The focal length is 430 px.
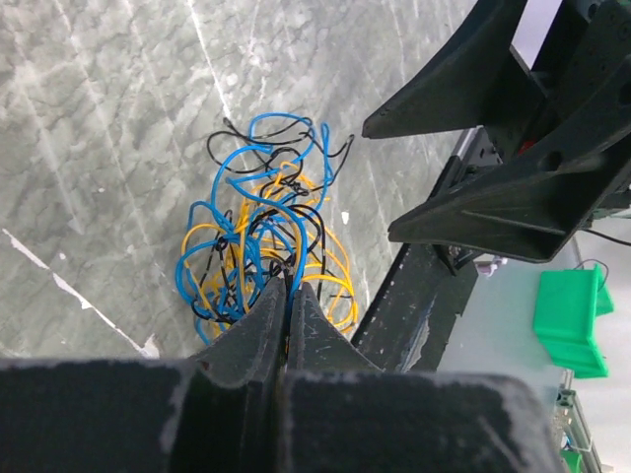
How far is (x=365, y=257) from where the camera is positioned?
0.355 m

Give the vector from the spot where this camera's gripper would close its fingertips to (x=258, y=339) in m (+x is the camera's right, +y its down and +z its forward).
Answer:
(-0.005, 0.004, -0.058)

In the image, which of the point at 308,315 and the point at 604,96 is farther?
the point at 604,96

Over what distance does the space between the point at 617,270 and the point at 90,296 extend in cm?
114.8

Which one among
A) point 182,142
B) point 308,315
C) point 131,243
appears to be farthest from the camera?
point 182,142

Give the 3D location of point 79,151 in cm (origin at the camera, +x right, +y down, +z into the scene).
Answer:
(-11.2, -4.0, 20.0)

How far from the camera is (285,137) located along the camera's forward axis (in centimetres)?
29.6

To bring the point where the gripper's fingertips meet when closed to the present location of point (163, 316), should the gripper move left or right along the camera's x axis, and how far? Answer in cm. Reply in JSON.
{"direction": "left", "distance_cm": 7.4}

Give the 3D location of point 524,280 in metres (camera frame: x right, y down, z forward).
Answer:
(0.303, 0.064, 0.617)

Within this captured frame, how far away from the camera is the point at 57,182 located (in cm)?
19.3

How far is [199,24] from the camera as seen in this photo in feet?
0.821

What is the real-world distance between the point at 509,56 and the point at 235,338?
222 mm

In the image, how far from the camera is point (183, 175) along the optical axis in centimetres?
23.9

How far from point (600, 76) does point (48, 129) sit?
240 millimetres

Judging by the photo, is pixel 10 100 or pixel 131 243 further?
pixel 131 243

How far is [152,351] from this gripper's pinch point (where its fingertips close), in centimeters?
11.4

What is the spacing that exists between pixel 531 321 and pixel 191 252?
570 mm

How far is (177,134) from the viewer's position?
0.237 meters

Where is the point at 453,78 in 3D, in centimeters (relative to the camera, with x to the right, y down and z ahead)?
(7.7, -8.8, 23.8)

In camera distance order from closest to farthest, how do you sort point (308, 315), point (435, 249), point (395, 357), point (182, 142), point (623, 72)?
point (308, 315) < point (623, 72) < point (182, 142) < point (395, 357) < point (435, 249)

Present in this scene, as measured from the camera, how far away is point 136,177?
220mm

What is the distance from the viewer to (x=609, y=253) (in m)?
0.981

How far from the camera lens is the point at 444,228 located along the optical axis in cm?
20.7

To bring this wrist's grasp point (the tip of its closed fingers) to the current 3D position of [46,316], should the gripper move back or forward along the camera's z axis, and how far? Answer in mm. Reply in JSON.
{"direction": "forward", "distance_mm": 38}

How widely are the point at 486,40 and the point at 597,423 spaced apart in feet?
5.318

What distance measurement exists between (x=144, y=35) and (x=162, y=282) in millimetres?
132

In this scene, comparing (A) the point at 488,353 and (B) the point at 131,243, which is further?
(A) the point at 488,353
